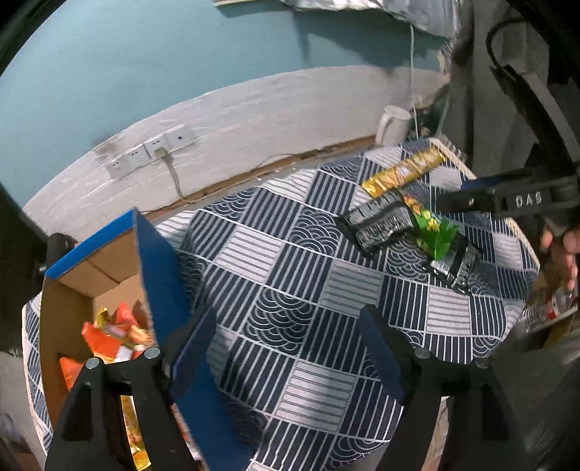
Query: Range to the spot at pixel [319, 207] in cm?
Result: Depth: 35.7 centimeters.
Query: what depth is the spot at pixel [231, 399] at
Give it in cm.
Result: I'd say 19.6 centimeters.
Query: How far from the camera would you say the spot at pixel [360, 157] is in cm?
Result: Around 40.1 centimeters.
